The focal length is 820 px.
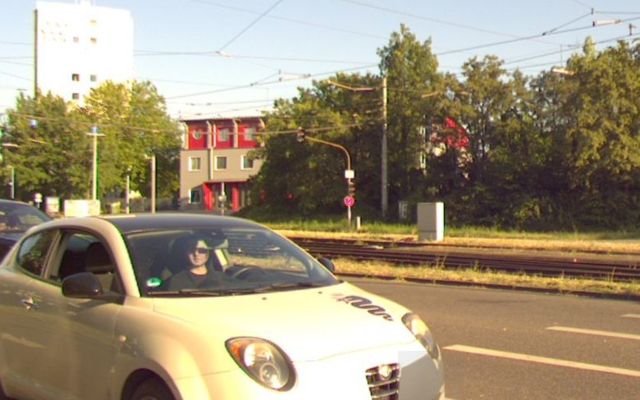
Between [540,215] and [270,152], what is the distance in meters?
29.4

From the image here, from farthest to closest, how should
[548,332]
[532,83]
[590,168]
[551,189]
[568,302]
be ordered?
[532,83]
[551,189]
[590,168]
[568,302]
[548,332]

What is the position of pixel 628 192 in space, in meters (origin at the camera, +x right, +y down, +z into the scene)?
(18.29, -0.47, 46.49)

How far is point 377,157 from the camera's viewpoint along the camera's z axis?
2589 inches

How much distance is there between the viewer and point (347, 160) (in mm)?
66012

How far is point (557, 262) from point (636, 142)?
25.2 metres

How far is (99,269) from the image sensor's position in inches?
241

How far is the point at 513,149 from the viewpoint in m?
61.2

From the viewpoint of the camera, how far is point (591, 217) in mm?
46101

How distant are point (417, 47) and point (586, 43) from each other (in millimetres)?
16149

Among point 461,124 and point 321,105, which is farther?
point 321,105

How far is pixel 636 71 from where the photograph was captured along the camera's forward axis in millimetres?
44093

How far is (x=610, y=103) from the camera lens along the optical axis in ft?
146

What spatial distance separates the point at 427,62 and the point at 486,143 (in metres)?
9.50

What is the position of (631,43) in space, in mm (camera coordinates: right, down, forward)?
(17906, -8842, 44887)

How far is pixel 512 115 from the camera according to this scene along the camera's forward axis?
61.4m

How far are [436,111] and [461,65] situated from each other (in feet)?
14.6

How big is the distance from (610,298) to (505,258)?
12482 mm

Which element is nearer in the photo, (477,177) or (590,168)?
(590,168)

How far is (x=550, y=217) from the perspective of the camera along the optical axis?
47.9m

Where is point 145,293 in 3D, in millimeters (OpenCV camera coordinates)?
(-929, 496, 4793)

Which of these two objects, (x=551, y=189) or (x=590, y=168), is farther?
(x=551, y=189)

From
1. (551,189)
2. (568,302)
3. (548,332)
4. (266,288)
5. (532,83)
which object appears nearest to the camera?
(266,288)
